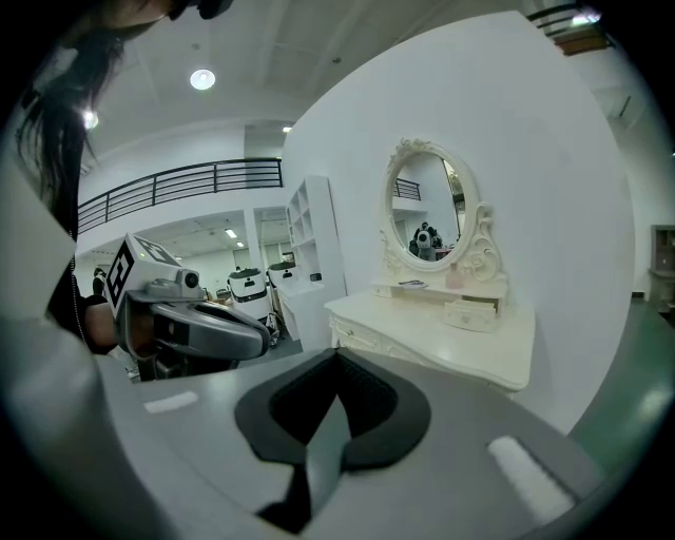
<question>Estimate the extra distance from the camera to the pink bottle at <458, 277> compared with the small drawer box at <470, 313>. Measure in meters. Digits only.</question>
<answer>0.16</answer>
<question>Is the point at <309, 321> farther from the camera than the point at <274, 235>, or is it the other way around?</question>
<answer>point at <274, 235></answer>
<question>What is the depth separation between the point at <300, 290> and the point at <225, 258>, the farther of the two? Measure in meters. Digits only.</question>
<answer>3.07</answer>
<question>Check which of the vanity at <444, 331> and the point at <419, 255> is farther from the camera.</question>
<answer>point at <419, 255></answer>
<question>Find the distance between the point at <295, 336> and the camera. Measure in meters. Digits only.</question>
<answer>2.00</answer>
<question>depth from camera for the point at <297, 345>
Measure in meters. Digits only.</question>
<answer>1.90</answer>
